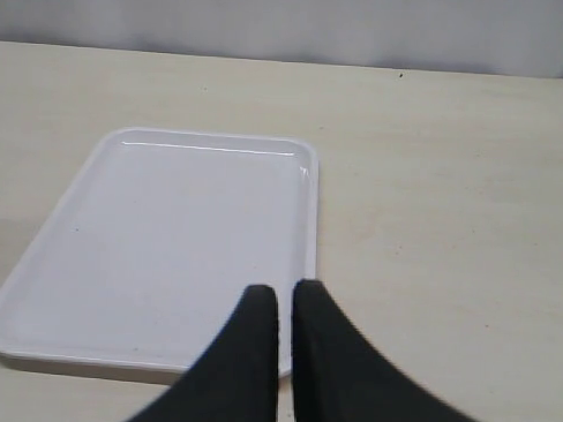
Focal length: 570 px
Say how far the surface at (511, 323) is from the surface at (148, 225). (Unit: centimetres) A rough figure will do. Number only.
=> 26
Determine whether the surface at (511, 323) is positioned farther from the camera than the surface at (61, 399). Yes or no?
=> yes
Find the distance between the surface at (27, 238) and the camera. (Unit: centimetres) A rough figure will do. Number only.
=> 42
I want the depth gap: how far behind the surface at (229, 340) is the surface at (287, 114)? (Unit: centimetres) A rough figure will do. Number only.
=> 51
Which lies at the greater depth: the surface at (148, 225) or the surface at (488, 353)?
=> surface at (148, 225)
For the log: distance between the surface at (61, 399) and the surface at (229, 340)? (Unit: centimetres) A rough figure will do. Number only.
=> 26
